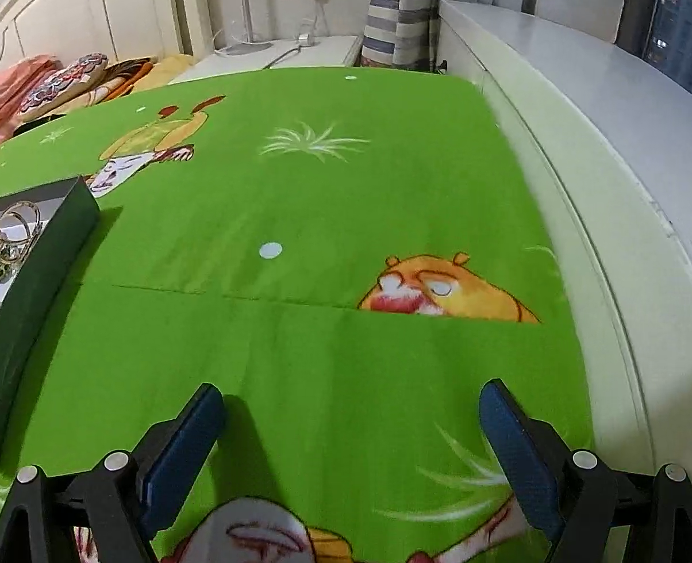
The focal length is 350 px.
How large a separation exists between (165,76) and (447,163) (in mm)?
1116

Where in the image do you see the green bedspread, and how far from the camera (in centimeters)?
(328, 214), 17.2 centimeters

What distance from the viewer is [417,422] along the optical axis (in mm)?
108

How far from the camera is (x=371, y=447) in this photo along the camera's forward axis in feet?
0.34

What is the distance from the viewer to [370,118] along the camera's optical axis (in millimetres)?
239

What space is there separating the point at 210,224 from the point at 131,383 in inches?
3.50

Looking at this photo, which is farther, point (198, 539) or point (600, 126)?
point (600, 126)

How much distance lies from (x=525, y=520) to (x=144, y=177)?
0.28 metres

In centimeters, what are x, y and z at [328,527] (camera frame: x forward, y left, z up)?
(8.9, 0.6, -7.4)

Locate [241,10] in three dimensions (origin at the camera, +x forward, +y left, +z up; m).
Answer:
(0.923, 0.366, 0.943)

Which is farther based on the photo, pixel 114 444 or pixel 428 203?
pixel 428 203

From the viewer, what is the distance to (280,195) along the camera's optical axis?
0.18 m

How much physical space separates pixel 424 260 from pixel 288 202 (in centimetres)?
7.7

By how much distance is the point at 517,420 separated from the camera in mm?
83

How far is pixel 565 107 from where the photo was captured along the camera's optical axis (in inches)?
5.32

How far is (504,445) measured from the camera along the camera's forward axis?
0.283ft

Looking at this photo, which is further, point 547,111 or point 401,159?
point 401,159

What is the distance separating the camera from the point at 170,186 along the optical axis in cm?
19.7
